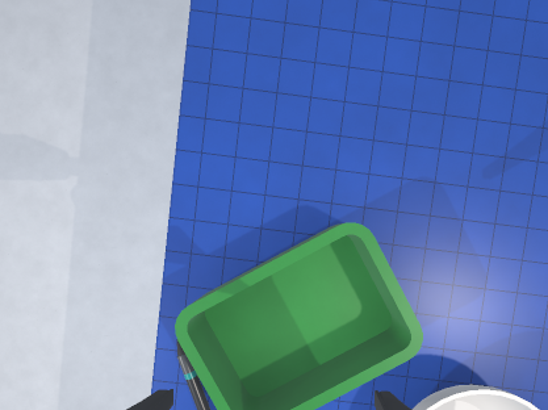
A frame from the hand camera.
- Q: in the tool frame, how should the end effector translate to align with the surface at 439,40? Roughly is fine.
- 11 cm to the right, then 20 cm up
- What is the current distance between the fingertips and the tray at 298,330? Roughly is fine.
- 14 cm
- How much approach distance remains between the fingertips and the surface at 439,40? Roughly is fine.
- 14 cm
